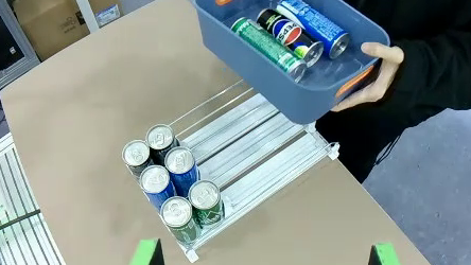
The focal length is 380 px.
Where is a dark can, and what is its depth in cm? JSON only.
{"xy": [286, 32], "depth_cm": 58.6}
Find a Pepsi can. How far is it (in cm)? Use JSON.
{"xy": [157, 186], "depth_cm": 62.2}
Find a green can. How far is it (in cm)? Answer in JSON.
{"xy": [263, 40], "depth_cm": 58.8}
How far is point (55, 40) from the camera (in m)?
1.91
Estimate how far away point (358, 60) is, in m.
0.61
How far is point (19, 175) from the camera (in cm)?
90.5
